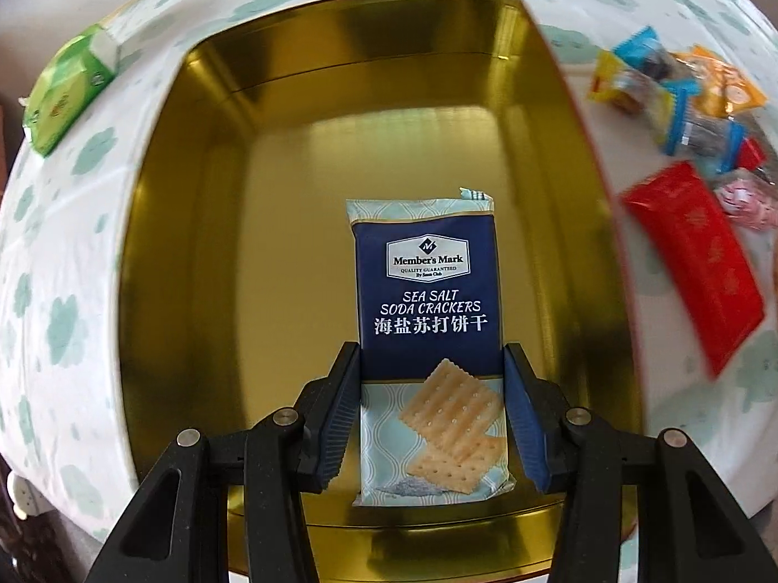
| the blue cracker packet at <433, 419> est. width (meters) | 0.047 |
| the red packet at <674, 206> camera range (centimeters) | 13.7 |
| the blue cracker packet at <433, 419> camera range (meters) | 0.104 |
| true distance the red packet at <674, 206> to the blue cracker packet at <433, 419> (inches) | 5.8 |
